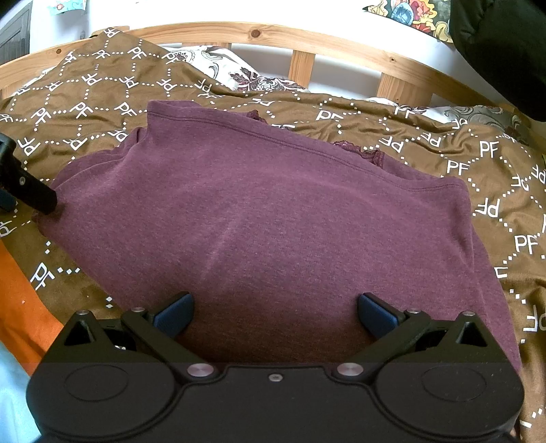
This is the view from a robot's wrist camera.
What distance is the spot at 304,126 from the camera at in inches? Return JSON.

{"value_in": 12.0}

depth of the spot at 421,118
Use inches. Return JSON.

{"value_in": 12.1}

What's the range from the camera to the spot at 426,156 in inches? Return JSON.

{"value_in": 11.5}

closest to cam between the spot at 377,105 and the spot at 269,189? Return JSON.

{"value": "spot at 269,189"}

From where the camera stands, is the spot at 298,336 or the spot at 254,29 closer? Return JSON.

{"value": "spot at 298,336"}

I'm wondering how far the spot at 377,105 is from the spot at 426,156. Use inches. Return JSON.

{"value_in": 4.3}

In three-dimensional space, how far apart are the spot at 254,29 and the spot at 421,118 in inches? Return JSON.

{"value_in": 14.8}

